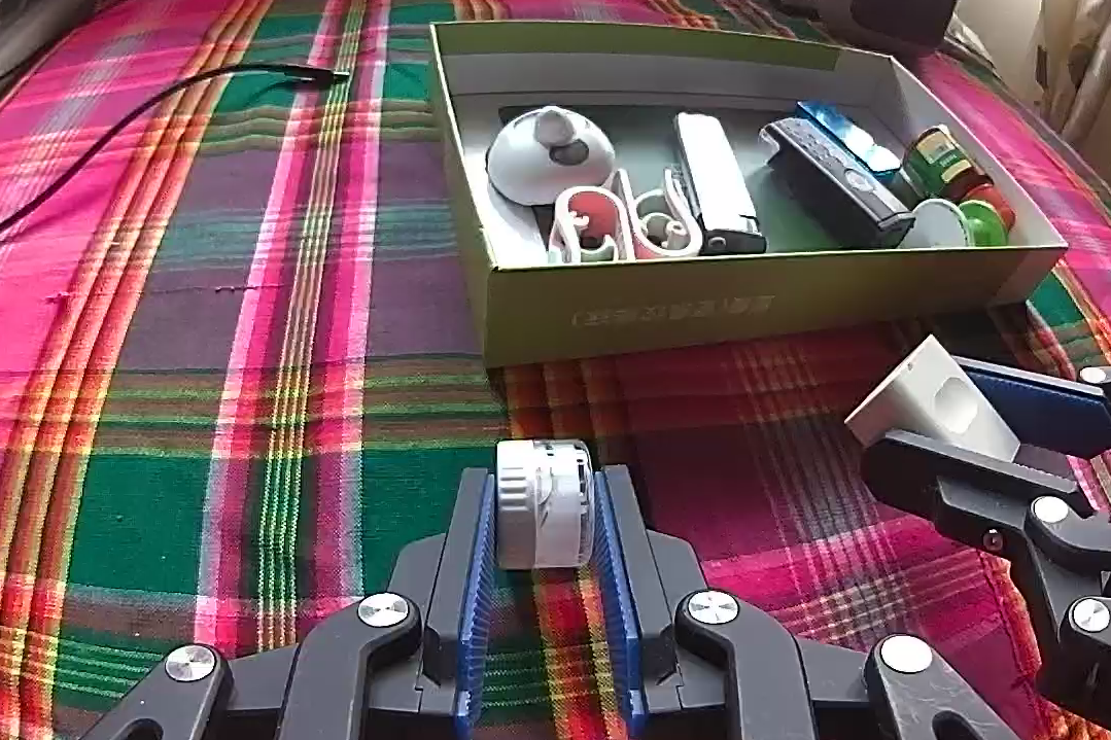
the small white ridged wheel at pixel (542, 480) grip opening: 0.018 meters
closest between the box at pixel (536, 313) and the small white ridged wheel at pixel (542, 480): the small white ridged wheel
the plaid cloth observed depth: 0.149 meters
